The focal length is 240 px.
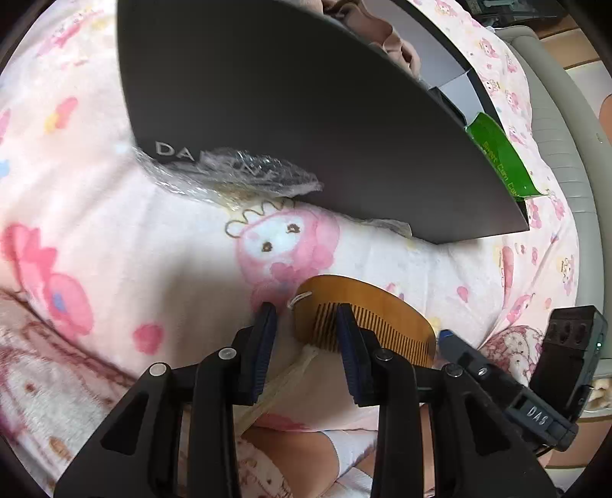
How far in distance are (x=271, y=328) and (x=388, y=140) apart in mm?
99

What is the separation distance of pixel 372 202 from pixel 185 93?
128 millimetres

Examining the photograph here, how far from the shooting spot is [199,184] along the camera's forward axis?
117 millimetres

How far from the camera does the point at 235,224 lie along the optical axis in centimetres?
12.4

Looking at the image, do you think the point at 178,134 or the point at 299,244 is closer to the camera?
the point at 178,134

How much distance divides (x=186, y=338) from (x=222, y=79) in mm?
111

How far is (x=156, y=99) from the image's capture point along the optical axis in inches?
2.66

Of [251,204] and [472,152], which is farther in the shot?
[251,204]

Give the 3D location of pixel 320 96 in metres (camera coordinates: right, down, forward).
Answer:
(0.006, -0.055, 0.072)

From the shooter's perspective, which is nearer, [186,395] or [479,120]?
[186,395]

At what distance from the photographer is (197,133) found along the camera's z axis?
3.59 inches

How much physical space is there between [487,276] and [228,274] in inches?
10.34

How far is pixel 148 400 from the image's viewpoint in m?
0.051

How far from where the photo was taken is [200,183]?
4.61 inches

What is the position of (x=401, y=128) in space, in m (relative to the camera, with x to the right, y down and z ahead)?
(0.040, -0.050, 0.082)

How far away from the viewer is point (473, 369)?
0.367 ft

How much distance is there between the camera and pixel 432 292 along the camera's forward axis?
0.593 feet

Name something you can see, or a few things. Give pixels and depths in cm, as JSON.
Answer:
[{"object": "box", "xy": [306, 115], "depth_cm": 8.2}, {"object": "blanket", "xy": [172, 245], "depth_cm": 10.2}, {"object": "pale tassel", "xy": [283, 375], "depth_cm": 11.4}]
